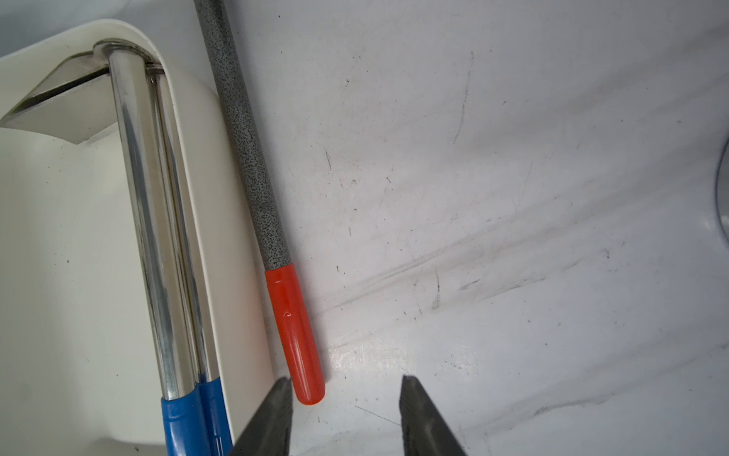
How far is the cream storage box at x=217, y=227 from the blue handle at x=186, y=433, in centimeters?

about 14.4 centimeters

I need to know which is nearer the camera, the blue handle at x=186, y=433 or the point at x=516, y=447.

the blue handle at x=186, y=433

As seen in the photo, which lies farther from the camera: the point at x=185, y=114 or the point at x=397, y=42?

the point at x=397, y=42

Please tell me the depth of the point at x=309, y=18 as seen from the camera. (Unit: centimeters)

about 22.4 centimeters

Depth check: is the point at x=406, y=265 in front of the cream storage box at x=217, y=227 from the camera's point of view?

no

